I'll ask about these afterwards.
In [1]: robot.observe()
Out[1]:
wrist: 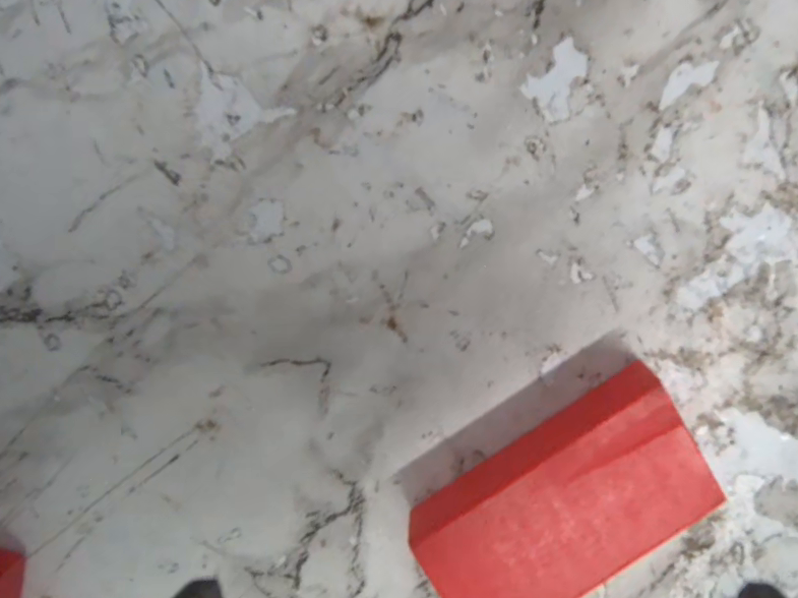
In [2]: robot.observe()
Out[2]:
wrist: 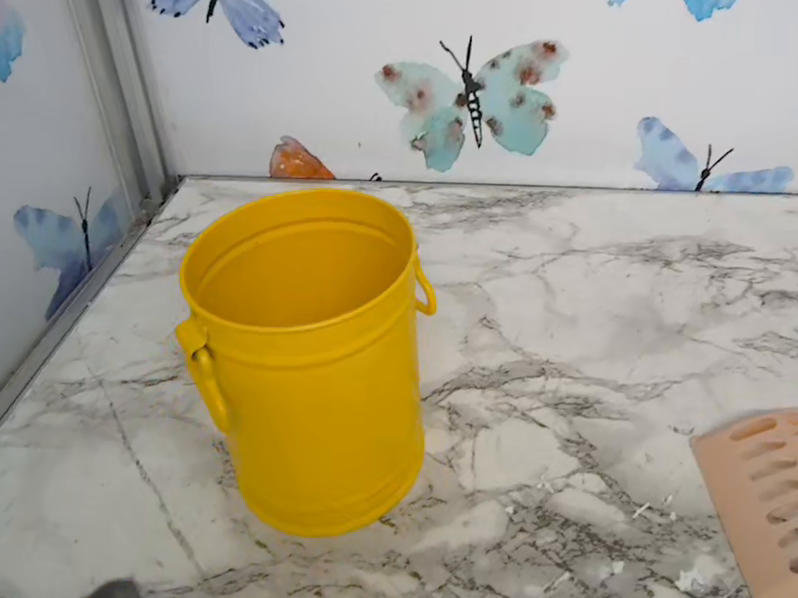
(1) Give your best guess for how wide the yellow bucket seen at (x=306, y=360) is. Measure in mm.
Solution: 87 millimetres
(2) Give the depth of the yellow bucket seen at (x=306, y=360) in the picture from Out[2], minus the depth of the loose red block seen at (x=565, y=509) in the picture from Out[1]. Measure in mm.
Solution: 113 millimetres
